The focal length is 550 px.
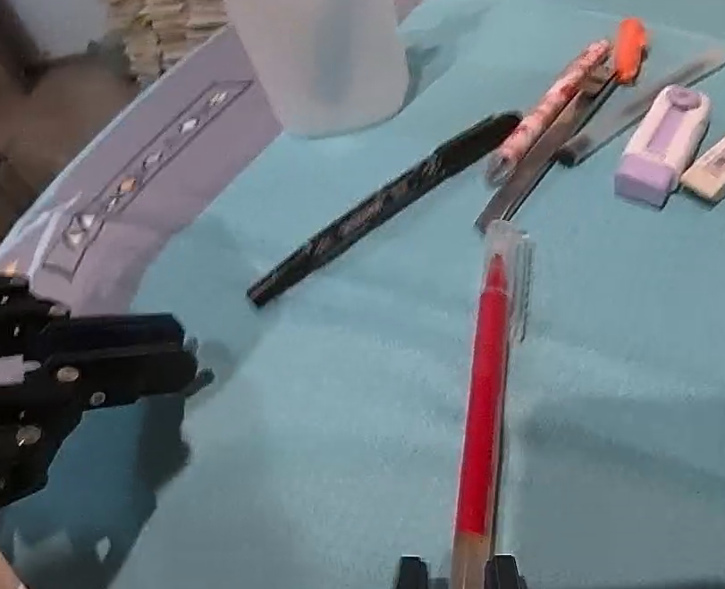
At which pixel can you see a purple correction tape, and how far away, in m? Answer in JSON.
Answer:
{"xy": [665, 146], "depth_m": 0.187}

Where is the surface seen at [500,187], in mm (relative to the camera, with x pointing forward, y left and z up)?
(211, -52, 44)

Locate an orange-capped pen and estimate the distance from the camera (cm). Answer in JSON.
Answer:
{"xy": [630, 47], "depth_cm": 24.6}

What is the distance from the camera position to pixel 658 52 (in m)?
0.254

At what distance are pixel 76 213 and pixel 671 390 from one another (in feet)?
1.052

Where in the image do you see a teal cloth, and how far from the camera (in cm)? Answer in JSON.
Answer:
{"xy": [332, 444], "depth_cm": 16.1}

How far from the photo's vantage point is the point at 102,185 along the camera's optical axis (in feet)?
1.027

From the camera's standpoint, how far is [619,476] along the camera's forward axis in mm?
130

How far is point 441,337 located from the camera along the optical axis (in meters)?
0.173

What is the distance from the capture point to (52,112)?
2.137 metres

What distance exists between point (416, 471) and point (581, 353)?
0.061 meters

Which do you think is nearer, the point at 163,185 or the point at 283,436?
the point at 283,436

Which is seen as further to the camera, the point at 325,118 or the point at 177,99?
the point at 177,99

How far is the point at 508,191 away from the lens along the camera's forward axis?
0.205 metres

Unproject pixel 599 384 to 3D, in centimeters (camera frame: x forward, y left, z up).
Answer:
(14.8, -6.9, -2.5)

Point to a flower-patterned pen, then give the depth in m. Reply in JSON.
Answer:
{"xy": [549, 110], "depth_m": 0.226}

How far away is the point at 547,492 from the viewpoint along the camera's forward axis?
133mm

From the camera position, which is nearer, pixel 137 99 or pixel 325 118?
pixel 325 118

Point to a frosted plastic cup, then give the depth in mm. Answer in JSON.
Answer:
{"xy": [322, 43], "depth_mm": 225}

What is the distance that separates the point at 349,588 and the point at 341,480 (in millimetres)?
32

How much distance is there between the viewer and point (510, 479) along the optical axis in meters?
0.138

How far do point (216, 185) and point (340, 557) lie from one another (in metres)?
0.193

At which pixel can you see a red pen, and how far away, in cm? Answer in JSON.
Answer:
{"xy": [484, 400], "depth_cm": 14.8}
